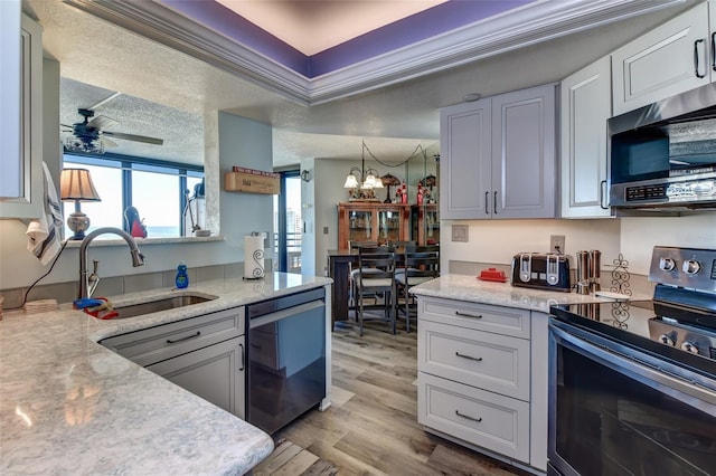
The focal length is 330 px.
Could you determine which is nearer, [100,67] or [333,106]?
[100,67]

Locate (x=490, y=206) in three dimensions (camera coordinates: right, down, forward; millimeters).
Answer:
(887, -213, 2205)

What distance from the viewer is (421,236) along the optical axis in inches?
218

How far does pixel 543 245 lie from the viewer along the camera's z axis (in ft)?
7.38

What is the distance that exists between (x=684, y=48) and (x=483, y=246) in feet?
4.80

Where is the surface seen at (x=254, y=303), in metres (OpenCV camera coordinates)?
(-0.55, 0.35, 1.77)

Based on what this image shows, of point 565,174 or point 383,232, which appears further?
point 383,232

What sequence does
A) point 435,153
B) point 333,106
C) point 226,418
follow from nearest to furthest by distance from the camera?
point 226,418 < point 333,106 < point 435,153

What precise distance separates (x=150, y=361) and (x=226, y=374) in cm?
38

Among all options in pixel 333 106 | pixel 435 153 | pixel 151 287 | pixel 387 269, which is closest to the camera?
pixel 151 287

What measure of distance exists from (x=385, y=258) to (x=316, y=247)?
80.3 inches

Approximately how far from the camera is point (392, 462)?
1.78 metres

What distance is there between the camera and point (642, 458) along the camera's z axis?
1101mm

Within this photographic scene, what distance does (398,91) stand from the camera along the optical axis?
7.11 ft

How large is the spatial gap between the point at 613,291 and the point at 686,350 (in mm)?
940

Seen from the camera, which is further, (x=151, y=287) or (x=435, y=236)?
(x=435, y=236)

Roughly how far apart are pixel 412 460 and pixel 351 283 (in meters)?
2.76

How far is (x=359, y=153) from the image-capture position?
528 centimetres

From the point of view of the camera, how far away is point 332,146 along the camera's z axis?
4.79 m

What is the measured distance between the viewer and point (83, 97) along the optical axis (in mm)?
3160

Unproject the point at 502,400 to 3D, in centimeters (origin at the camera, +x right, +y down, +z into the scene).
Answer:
(75, 84, 171)

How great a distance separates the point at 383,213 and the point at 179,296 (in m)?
3.92

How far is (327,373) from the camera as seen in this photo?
2.28 meters
